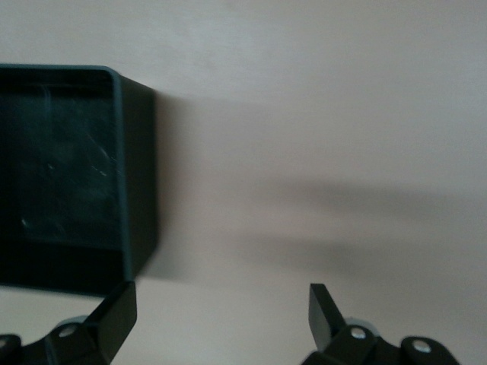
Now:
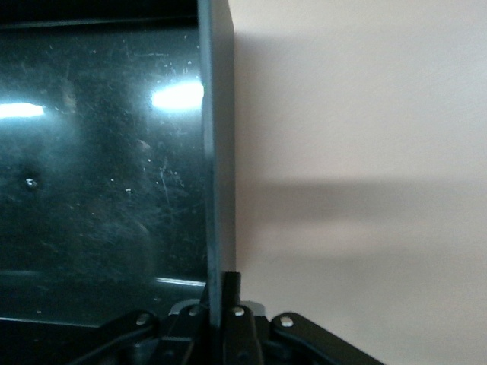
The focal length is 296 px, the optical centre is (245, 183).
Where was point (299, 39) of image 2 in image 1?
[227, 77]
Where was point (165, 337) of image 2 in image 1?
on the gripper
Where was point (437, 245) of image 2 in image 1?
[297, 208]
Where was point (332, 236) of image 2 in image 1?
[236, 194]
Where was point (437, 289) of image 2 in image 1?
[295, 235]
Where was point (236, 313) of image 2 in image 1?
on the gripper
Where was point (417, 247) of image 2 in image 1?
[285, 208]
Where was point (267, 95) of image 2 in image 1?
[206, 107]
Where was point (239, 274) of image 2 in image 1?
on the gripper
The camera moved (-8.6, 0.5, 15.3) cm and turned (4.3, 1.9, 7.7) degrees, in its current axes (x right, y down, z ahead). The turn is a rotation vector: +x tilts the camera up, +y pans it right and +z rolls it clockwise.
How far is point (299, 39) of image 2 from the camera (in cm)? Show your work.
Same point in image 1: (227, 77)
Lens distortion: small
With the camera's turn undone = (227, 77) rotated by (-4.3, -1.9, -7.7) degrees = (205, 105)
Disparity in x = 205 - 299 = -94 px
Pixels from centre = 205 - 245 = -40 px
Depth = (focal length × move right - pixels from centre × move ahead) / disparity = (296 × (-8.6) - (-40) × 15.3) / (-94) = (-2545.6 - (-612)) / (-94) = -1933.6 / (-94) = 20.6 cm
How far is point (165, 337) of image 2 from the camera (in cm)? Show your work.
Same point in image 1: it moves with the camera, so can't triangulate
Estimated depth ≈ 9.7 cm
